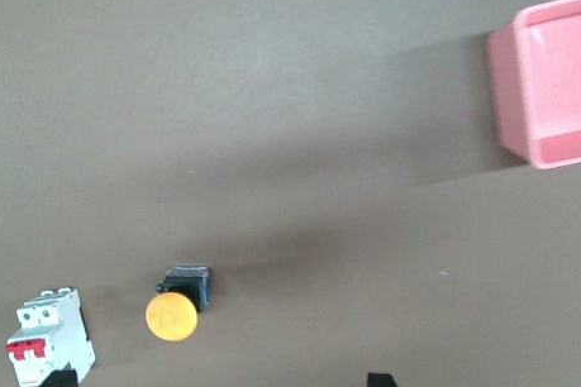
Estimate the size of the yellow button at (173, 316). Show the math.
True size ≈ 3.9 cm
Edges: (146, 316), (196, 316)
Apparent size = 196 - 146 = 50 px
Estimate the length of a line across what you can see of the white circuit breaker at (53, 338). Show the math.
True size ≈ 7.0 cm
Edges: (6, 351), (84, 330)
Apparent size = √((84 - 6)² + (351 - 330)²) = 81 px
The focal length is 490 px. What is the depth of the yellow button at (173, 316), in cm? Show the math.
Distance from the camera = focal length × true size / apparent size = 490 × 3.9 / 50 = 38.2 cm
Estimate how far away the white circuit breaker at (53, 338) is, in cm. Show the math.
Distance from the camera = focal length × true size / apparent size = 490 × 7.0 / 81 = 42.3 cm
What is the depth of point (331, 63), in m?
0.400
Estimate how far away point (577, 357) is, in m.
0.440
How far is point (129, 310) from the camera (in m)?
0.454
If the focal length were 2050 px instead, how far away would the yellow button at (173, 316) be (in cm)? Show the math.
Distance from the camera = focal length × true size / apparent size = 2050 × 3.9 / 50 = 159.9 cm
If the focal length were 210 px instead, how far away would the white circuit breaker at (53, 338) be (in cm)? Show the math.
Distance from the camera = focal length × true size / apparent size = 210 × 7.0 / 81 = 18.1 cm
